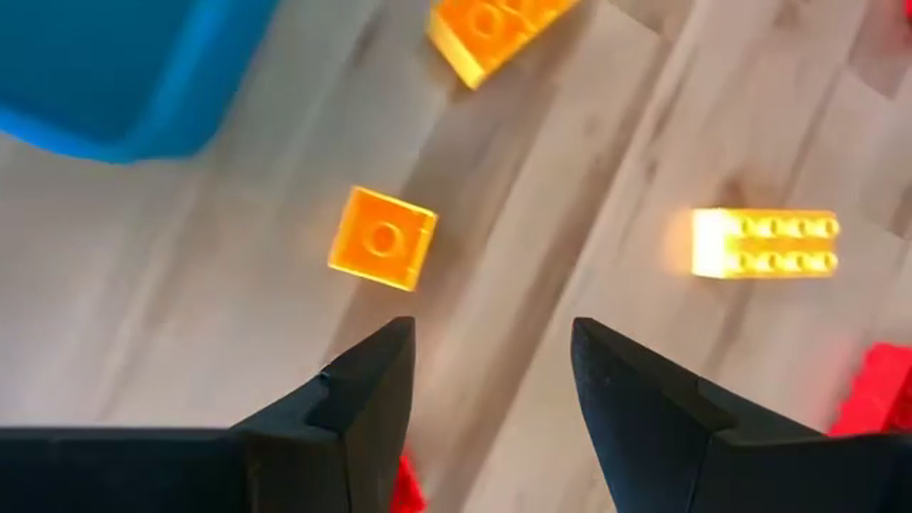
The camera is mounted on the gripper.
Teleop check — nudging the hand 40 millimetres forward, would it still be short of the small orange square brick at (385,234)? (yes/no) Yes.
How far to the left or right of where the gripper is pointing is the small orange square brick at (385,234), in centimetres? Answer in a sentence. To line the gripper up with the small orange square brick at (385,234), it needs to move 3.9 centimetres left.
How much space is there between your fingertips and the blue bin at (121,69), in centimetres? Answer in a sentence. The Euclidean distance from the gripper fingertips to the blue bin at (121,69) is 17.0 centimetres.
